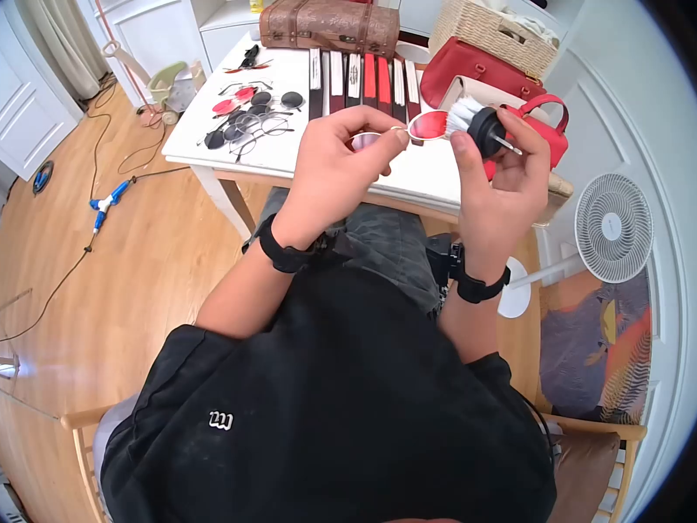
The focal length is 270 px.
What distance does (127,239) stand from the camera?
96.5cm

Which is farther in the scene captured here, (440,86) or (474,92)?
(440,86)

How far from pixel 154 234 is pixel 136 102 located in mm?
1048

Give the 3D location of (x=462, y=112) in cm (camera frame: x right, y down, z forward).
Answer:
(10.2, -12.7, 19.1)

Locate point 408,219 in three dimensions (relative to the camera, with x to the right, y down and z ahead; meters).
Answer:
(0.140, -0.097, 0.604)

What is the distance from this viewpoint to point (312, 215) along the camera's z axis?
23.2 cm

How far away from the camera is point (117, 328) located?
856mm

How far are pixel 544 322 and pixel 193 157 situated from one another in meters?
1.74

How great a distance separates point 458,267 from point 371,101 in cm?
43.2

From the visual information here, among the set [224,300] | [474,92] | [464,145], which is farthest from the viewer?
[474,92]

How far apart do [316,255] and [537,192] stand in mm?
227

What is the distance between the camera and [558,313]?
3.689 feet

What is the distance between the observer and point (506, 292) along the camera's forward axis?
46.63 inches

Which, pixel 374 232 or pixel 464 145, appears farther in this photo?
pixel 374 232

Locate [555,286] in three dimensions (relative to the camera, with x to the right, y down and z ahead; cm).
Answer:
(120.6, 14.5, 119.7)

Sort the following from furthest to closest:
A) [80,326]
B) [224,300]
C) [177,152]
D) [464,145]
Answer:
[80,326]
[177,152]
[224,300]
[464,145]

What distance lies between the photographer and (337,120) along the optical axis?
8.34 inches

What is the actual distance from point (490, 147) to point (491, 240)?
0.263 ft

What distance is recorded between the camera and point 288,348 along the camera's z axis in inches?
10.66

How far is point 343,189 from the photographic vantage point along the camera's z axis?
22.0cm

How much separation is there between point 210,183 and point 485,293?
0.66 m

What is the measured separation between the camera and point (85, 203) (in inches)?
35.74
